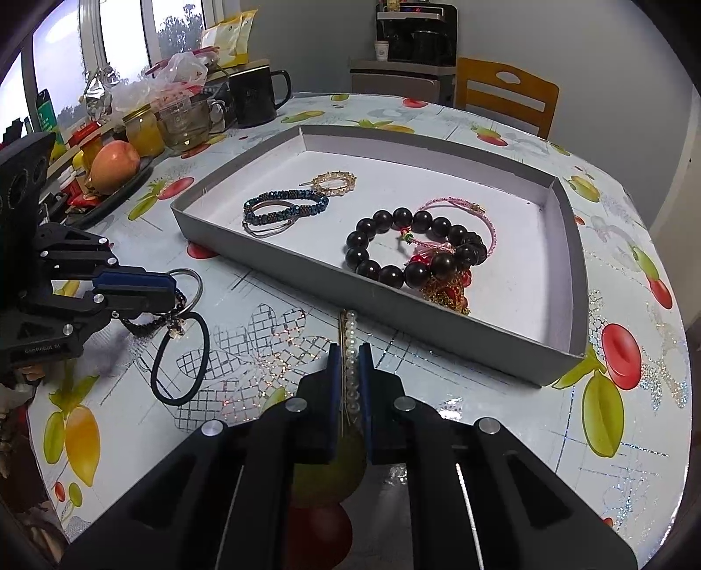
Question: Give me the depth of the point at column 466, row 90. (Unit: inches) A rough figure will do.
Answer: 30 in, roughly.

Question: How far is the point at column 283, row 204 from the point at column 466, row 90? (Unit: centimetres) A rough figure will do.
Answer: ~104 cm

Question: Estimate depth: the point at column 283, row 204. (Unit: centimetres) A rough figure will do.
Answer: Estimated at 22 cm.

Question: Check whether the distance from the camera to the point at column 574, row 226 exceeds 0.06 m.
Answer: Yep

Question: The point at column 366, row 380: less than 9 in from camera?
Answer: Yep

